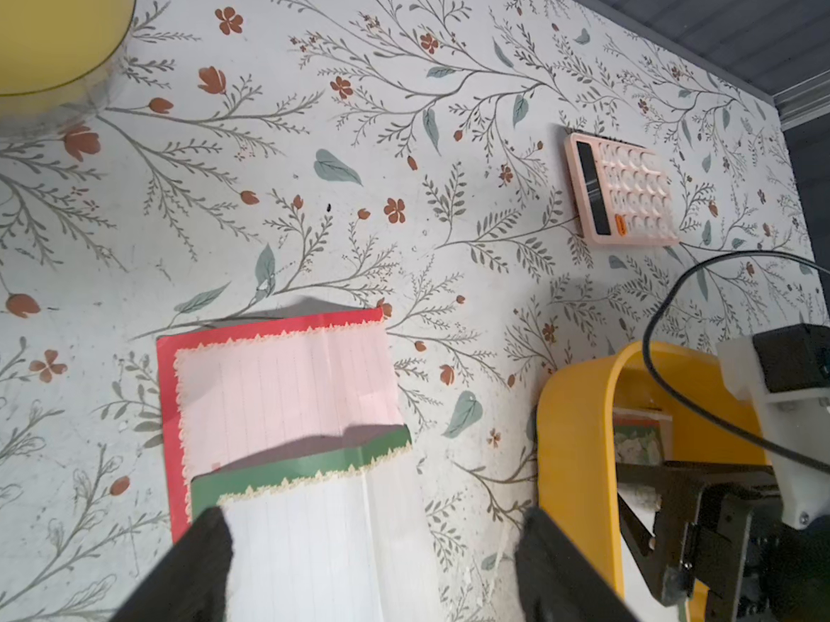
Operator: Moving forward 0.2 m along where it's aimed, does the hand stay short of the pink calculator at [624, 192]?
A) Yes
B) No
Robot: A) Yes
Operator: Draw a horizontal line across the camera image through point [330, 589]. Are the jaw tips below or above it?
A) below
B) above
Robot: B) above
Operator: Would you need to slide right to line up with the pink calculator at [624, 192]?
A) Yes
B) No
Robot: A) Yes
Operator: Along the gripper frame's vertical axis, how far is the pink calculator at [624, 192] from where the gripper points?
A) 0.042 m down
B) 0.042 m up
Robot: A) 0.042 m down
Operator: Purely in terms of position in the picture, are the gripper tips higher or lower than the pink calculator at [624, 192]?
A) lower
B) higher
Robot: A) lower
